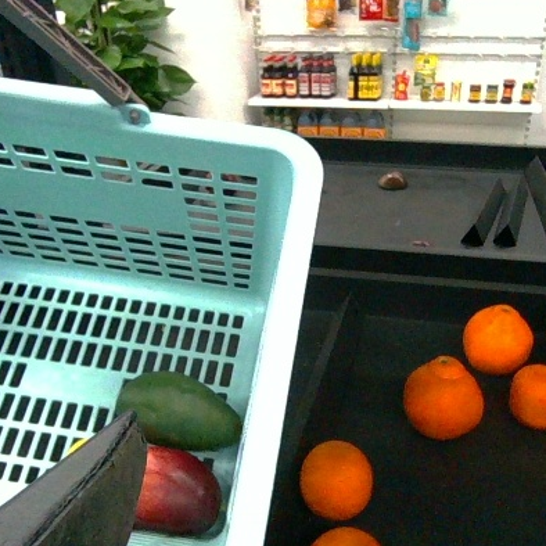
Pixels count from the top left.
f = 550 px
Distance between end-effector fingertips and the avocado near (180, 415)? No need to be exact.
Close to 34 cm.
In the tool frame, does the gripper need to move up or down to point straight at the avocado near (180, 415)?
You'd move down.
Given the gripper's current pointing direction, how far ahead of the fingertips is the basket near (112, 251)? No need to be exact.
About 34 cm along the axis.
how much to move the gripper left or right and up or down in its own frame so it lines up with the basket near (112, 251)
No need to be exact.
Shift 18 cm to the left and 13 cm down.
